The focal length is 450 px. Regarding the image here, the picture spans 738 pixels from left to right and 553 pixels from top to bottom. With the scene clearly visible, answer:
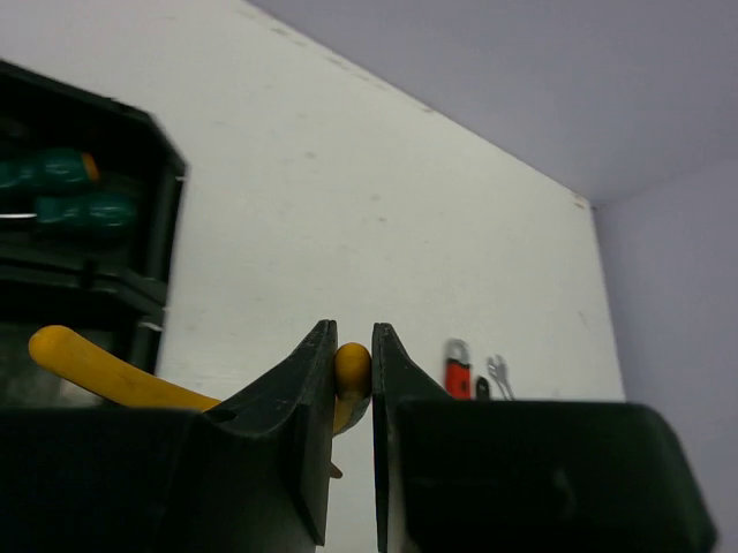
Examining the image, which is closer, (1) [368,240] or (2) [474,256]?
(1) [368,240]

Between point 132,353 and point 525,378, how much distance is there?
1.596ft

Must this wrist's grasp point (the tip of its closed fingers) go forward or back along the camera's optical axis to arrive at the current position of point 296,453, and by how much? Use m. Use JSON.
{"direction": "back", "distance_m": 0.078}

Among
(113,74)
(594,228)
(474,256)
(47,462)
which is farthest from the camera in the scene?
(594,228)

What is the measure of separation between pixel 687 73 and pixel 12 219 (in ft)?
2.440

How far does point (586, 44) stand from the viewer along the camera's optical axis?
536 mm

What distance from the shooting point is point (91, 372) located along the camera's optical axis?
0.154m

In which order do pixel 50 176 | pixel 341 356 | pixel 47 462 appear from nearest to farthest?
pixel 47 462 → pixel 341 356 → pixel 50 176

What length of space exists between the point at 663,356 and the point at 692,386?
62 millimetres

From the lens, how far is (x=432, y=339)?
20.26 inches

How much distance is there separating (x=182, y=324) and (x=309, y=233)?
153 mm

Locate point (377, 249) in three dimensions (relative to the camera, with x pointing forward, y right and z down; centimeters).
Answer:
(49.9, 0.6, -3.6)

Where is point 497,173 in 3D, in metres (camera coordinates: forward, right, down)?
(0.698, 0.195, -0.169)

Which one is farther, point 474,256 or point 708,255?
point 708,255

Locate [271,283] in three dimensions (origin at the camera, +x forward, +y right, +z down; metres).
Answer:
(0.407, -0.091, 0.002)

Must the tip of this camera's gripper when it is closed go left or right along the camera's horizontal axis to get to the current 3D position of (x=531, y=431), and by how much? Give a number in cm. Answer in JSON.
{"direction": "right", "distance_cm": 1.8}

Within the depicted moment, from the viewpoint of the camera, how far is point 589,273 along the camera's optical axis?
2.632 ft

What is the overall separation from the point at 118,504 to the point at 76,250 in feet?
1.121

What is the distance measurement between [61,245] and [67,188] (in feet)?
0.133

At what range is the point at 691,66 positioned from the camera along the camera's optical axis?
0.569 metres

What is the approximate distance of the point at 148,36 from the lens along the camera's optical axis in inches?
15.56

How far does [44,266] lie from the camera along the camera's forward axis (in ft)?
0.778

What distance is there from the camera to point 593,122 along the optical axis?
67.1cm

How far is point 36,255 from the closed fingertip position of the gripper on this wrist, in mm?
195

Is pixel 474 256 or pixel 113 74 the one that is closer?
pixel 113 74

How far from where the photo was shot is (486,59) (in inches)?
21.92

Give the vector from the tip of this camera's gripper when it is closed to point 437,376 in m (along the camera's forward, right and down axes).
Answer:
(0.354, 0.079, 0.089)
